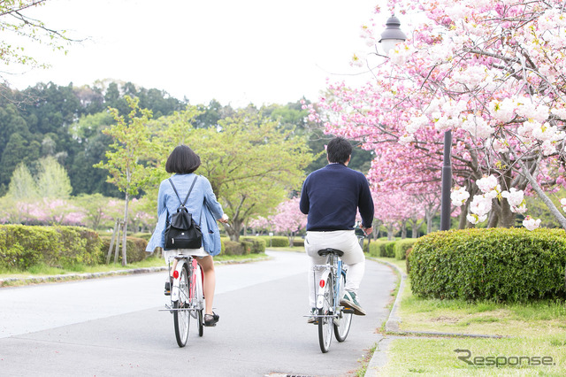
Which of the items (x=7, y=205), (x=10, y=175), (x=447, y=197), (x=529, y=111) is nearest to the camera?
(x=529, y=111)

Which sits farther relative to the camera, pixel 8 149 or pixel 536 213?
pixel 8 149

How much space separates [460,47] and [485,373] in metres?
3.80

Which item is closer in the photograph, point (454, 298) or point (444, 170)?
point (454, 298)

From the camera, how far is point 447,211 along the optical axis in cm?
1020

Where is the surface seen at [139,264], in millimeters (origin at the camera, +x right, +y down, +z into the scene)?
(-4295, 2260, 17938)

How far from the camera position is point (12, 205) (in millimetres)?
57500

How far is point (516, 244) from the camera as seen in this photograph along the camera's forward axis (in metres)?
7.80

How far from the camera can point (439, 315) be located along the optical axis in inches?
306

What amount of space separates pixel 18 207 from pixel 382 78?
169 feet

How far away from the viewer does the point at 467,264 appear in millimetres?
8125

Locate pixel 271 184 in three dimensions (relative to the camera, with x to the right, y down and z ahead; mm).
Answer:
(-593, -213, 32188)

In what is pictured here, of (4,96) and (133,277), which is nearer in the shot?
(4,96)

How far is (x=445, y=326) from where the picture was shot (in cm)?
711

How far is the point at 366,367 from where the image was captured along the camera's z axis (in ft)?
15.5

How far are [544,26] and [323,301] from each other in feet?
10.8

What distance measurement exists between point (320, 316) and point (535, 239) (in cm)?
386

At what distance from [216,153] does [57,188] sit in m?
40.8

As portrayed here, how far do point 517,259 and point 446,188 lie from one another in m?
2.63

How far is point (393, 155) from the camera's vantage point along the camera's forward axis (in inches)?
615

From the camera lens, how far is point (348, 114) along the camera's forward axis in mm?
16391

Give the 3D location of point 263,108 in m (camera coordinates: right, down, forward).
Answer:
(-1.03, -4.33, 32.50)

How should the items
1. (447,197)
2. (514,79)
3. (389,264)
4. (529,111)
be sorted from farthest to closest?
(389,264) → (447,197) → (514,79) → (529,111)
